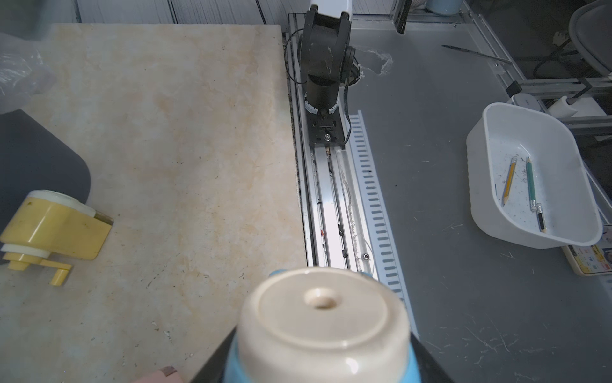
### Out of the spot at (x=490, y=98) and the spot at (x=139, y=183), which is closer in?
the spot at (x=139, y=183)

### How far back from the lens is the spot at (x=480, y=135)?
around 390 mm

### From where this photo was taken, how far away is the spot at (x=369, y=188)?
around 383 mm

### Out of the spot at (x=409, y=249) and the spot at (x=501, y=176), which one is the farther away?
the spot at (x=501, y=176)

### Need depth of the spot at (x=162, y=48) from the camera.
around 479 mm

